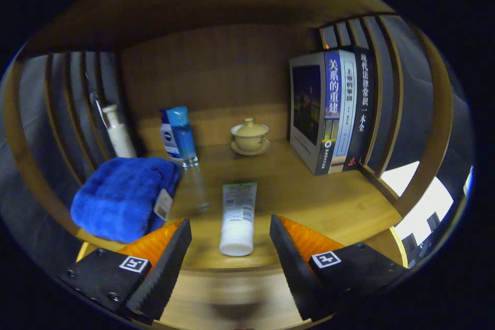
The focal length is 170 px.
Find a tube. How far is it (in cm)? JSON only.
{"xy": [238, 217], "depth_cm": 18.6}
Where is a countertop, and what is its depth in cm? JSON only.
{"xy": [338, 205], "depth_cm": 21.3}
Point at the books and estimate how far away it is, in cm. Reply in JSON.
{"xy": [330, 109], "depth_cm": 22.3}
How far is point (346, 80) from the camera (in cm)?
19.3
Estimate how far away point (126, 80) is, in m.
0.366
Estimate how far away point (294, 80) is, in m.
0.327
